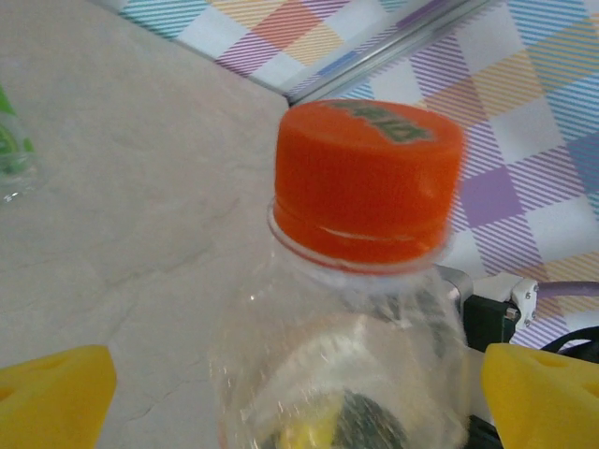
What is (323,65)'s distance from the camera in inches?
29.11

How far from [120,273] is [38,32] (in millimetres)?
261

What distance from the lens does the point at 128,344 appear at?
0.347 meters

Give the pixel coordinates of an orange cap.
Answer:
(367, 182)

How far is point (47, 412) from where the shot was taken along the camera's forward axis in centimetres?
7.0

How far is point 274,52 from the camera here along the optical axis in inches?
25.69

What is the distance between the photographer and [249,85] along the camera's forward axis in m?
0.682

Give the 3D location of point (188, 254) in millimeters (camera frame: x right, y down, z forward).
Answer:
(-127, 35, 441)

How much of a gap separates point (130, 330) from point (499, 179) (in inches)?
24.41

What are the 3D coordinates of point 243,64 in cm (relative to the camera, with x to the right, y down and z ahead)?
(-9.0, -29.1, 65.8)

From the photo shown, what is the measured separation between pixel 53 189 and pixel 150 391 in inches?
8.28

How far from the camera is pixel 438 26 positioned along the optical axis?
66.4 centimetres

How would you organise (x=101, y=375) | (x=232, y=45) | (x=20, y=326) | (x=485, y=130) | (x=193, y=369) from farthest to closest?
1. (x=485, y=130)
2. (x=232, y=45)
3. (x=193, y=369)
4. (x=20, y=326)
5. (x=101, y=375)

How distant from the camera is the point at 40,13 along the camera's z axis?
38.0 cm

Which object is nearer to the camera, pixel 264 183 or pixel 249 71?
pixel 264 183

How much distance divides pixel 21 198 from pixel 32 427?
313mm

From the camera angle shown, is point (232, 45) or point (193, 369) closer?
point (193, 369)

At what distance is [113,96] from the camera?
42.3 cm
